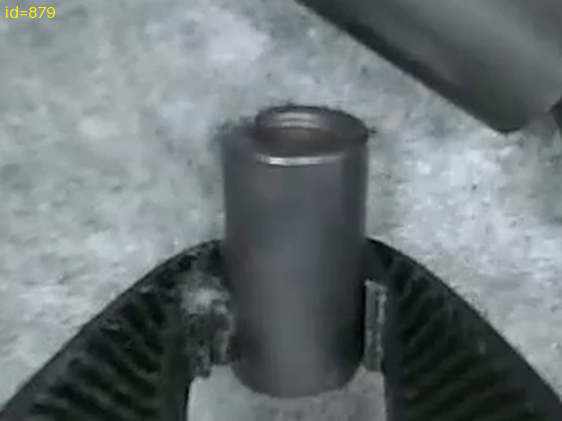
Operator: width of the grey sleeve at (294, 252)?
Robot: 19mm
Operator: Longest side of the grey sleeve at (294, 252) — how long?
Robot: 41mm
